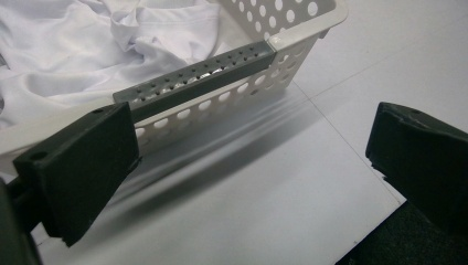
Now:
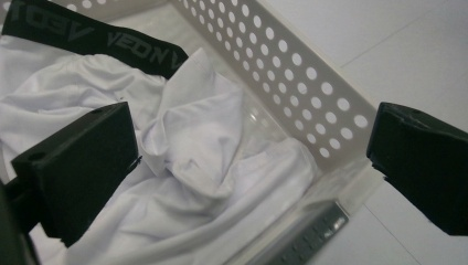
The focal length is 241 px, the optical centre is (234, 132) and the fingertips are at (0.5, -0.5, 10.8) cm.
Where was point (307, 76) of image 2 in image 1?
out of view
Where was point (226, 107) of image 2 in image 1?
[201, 18]
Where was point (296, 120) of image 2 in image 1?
[265, 33]
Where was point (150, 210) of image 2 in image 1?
[114, 78]
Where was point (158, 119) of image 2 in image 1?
[132, 10]
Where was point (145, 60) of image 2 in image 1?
out of view
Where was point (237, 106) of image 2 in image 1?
[212, 19]
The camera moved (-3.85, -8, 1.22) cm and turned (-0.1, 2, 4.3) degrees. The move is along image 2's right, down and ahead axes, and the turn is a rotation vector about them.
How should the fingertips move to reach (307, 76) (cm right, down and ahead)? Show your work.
In image 1: out of view, so can't triangulate
Estimated depth ≈ 16.9 cm
Right of the camera = (x - centre x) * depth / focal length = (307 - 234) * 16.9 / 241 = 5.1 cm
Down from the camera = (y - centre y) * depth / focal length = (76 - 132) * 16.9 / 241 = -3.9 cm
From the fingertips = (right, down, depth) - fingertips = (5.1, -3.9, 16.9) - (0.5, -0.5, 10.8) = (4.6, -3.4, 6.1) cm
Between the fingers? no
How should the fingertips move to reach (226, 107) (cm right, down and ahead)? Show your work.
In image 1: (201, 18)
Lens distortion: small
Corrected for the turn = (201, 18) rotated by (0.1, -2, -4.3) degrees = (184, 20)
Disparity in y = 20 - 107 = -87 px
Pixels from centre = 20 - 132 = -112 px
Depth = (focal length * move down - pixels from centre * move ahead) / disparity = (241 * (-8) - (-112) * 1.22) / (-87) = (-1928 - (-136.64)) / (-87) = -1791.36 / (-87) = 20.6 cm
Right of the camera = (x - centre x) * depth / focal length = (226 - 234) * 20.6 / 241 = -0.7 cm
Down from the camera = (y - centre y) * depth / focal length = (107 - 132) * 20.6 / 241 = -2.1 cm
From the fingertips = (right, down, depth) - fingertips = (-0.7, -2.1, 20.6) - (0.5, -0.5, 10.8) = (-1.2, -1.6, 9.8) cm
Between the fingers? no
